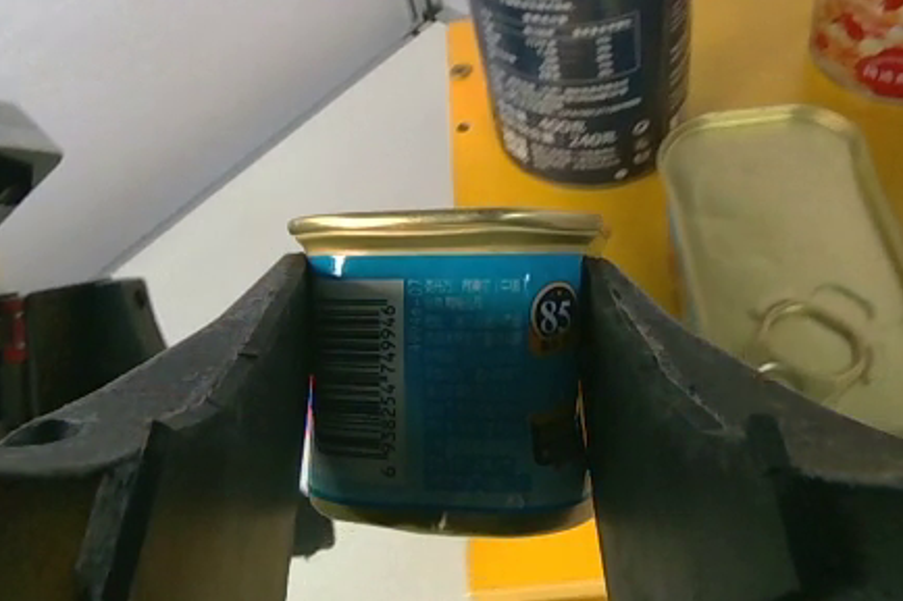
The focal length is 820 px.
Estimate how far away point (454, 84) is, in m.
0.339
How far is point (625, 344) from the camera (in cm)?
10.4
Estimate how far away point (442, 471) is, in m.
0.120
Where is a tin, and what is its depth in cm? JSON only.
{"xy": [446, 429], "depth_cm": 12.1}
